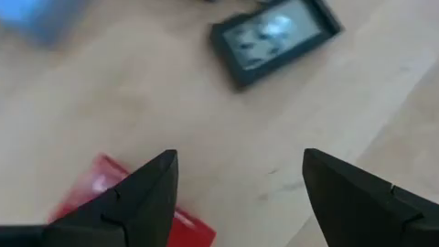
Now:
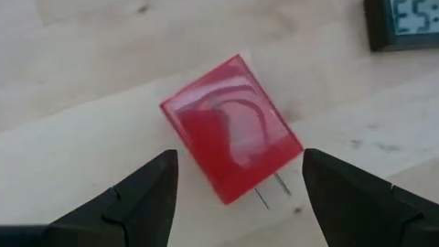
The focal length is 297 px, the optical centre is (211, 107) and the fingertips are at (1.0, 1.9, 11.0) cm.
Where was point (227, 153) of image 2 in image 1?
out of view
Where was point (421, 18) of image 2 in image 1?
[268, 40]
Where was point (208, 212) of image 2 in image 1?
out of view
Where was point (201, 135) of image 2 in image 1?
out of view
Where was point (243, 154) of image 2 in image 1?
out of view
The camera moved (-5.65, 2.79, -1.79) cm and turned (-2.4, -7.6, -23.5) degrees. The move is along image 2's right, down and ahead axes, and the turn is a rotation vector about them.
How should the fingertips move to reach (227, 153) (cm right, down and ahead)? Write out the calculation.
Same point in image 1: out of view, so can't triangulate
Depth ≈ 13.3 cm
Right of the camera = (x - centre x) * depth / focal length = (227 - 211) * 13.3 / 297 = 0.7 cm
Down from the camera = (y - centre y) * depth / focal length = (153 - 107) * 13.3 / 297 = 2.1 cm
From the fingertips = (right, down, depth) - fingertips = (0.7, 2.1, 13.3) - (1.0, 1.9, 11.0) = (-0.3, 0.2, 2.3) cm
Between the fingers? no
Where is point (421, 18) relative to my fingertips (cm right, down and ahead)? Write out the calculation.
Same point in image 1: (268, 40)
Lens distortion: small
With the camera's turn undone = (268, 40) rotated by (2.4, 7.6, 23.5) degrees = (336, 62)
Disparity in x = 336 - 421 = -85 px
Pixels from centre = 336 - 211 = 125 px
Depth = (focal length * move right - pixels from centre * move ahead) / disparity = (297 * (-5.65) - 125 * (-1.79)) / (-85) = (-1678.05 - (-223.75)) / (-85) = -1454.3 / (-85) = 17.1 cm
Right of the camera = (x - centre x) * depth / focal length = (421 - 211) * 17.1 / 297 = 12.1 cm
Down from the camera = (y - centre y) * depth / focal length = (18 - 107) * 17.1 / 297 = -5.1 cm
From the fingertips = (right, down, depth) - fingertips = (12.1, -5.1, 17.1) - (1.0, 1.9, 11.0) = (11.1, -7.0, 6.1) cm
Between the fingers? no
